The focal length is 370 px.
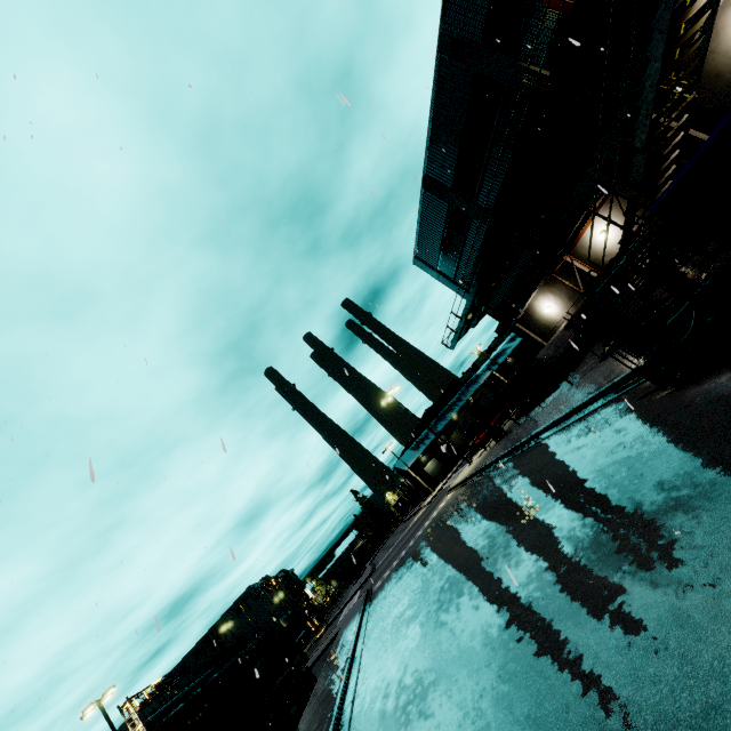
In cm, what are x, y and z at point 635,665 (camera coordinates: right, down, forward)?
(243, 270, 329)

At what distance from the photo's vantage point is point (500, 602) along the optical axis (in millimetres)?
6758

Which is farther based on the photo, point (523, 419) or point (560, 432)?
point (523, 419)

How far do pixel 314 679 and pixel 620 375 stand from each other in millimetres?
22173

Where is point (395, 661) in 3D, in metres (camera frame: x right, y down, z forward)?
(0.81, 7.96, 9.82)

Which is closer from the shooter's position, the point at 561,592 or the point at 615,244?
the point at 561,592

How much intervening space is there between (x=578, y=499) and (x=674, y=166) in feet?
35.4

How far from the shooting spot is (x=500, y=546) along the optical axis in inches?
362

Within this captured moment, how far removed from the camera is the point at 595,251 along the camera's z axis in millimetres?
20188

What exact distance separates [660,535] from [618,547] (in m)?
0.69

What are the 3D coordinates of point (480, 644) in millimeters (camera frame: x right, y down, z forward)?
(1959, 4766, 6238)

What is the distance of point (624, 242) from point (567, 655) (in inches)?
434

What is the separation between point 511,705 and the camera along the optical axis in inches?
172

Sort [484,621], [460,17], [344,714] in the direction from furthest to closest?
[460,17] > [344,714] > [484,621]

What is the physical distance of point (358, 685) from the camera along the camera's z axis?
11.5 meters

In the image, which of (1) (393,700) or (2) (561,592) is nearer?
(2) (561,592)

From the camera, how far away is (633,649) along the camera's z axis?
344 centimetres

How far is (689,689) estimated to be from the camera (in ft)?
8.97

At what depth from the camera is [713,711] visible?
2.49 m

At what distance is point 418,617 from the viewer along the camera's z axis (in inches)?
439

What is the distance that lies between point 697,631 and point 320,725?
11966mm

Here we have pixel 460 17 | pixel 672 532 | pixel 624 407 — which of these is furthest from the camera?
pixel 460 17

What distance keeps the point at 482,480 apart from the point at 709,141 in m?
17.5
